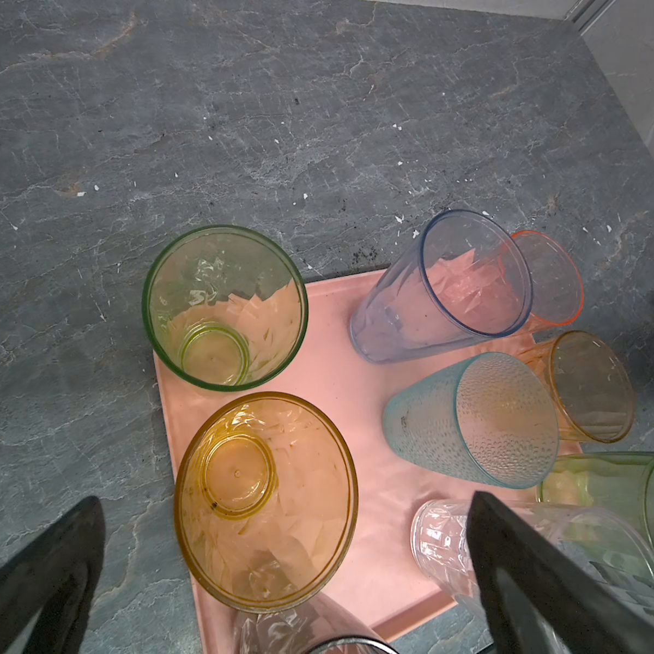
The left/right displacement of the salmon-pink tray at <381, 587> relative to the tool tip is 7.6 centimetres right.
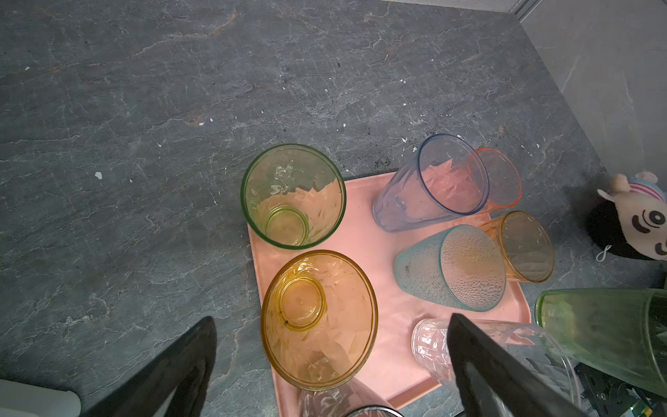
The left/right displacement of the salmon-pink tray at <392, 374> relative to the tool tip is 7.6 centimetres right.
